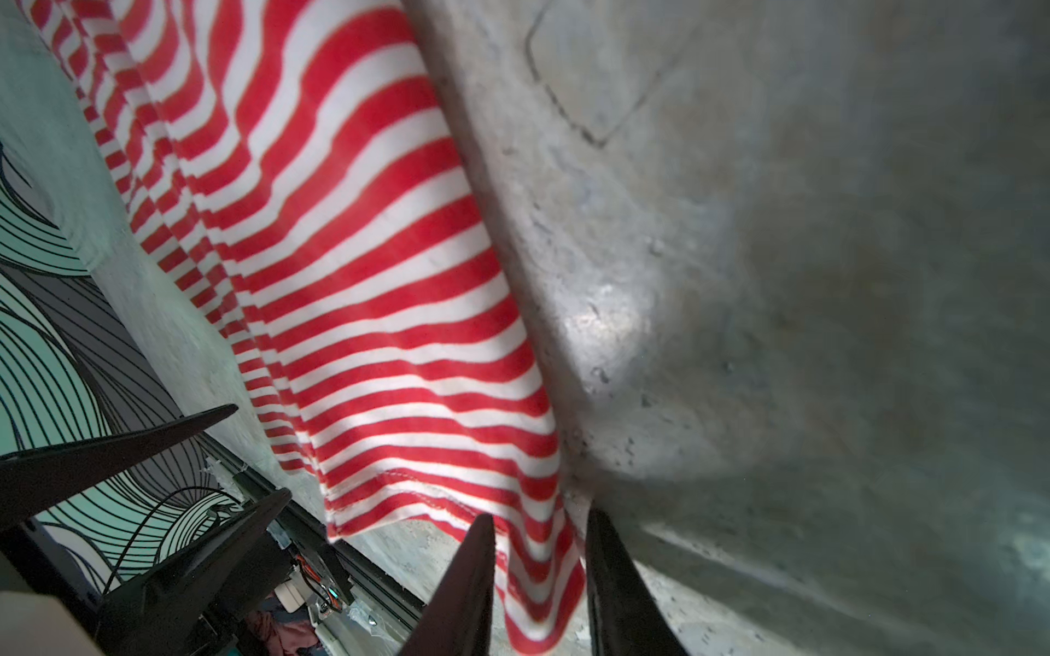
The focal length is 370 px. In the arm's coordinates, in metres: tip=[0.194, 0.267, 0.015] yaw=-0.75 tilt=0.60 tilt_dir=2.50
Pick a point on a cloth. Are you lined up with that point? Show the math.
Cloth: at (369, 312)
Going straight down, the gripper lands at: (534, 533)
Error right in the image ≈ -0.044 m
Error up in the image ≈ 0.049 m
Image right, in the arm's axes = (cos(yaw), sin(yaw)) = (cos(-0.75), sin(-0.75)) = (0.732, -0.682)
Image up, in the arm's axes = (-sin(yaw), cos(yaw)) = (0.682, 0.732)
Move = error right * image right + error up * image up = -0.044 * (0.732, -0.682) + 0.049 * (0.682, 0.732) = (0.001, 0.066) m
Goal = tip + move = (0.194, 0.267) + (0.001, 0.066) = (0.195, 0.333) m
Distance to move = sqrt(0.001^2 + 0.066^2) = 0.066 m
Lined up (within 0.02 m)? 0.066 >= 0.02, so no
